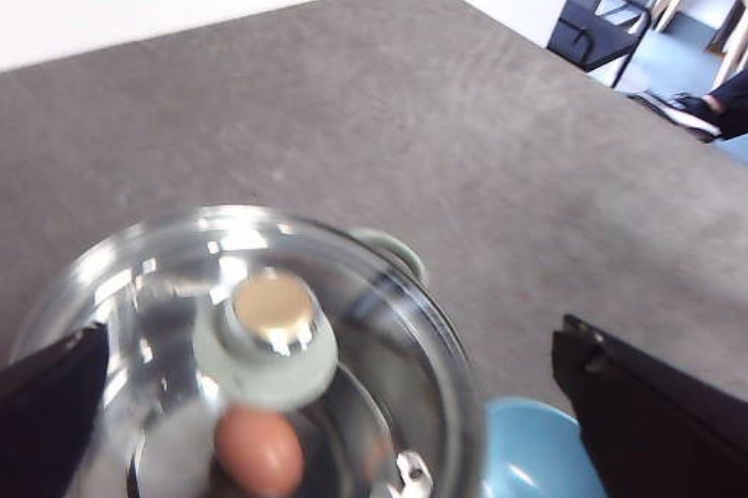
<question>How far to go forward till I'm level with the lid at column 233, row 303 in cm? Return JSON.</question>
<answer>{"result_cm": 16.4}</answer>
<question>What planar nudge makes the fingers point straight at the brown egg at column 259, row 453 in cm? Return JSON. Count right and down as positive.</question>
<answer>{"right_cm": -4.4, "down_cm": 20.1}</answer>
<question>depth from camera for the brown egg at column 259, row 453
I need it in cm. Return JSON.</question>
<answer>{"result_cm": 39.0}</answer>
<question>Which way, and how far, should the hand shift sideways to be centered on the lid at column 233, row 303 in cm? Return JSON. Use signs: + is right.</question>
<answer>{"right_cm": -4.8}</answer>
